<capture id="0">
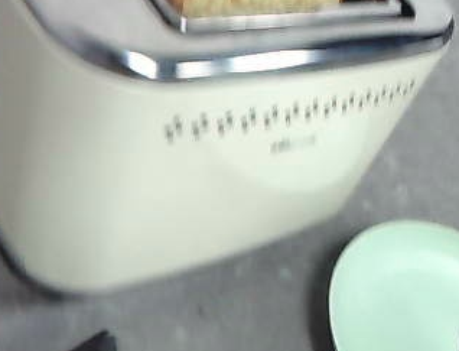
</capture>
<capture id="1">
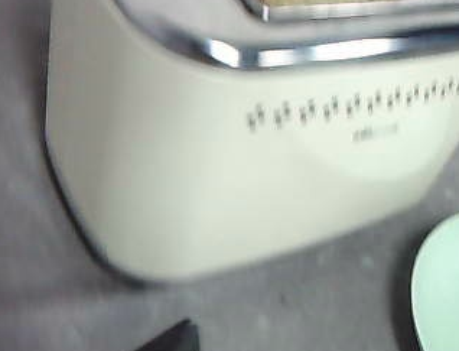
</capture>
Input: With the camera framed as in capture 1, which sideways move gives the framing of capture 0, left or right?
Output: right
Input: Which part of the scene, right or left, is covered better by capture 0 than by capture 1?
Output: right
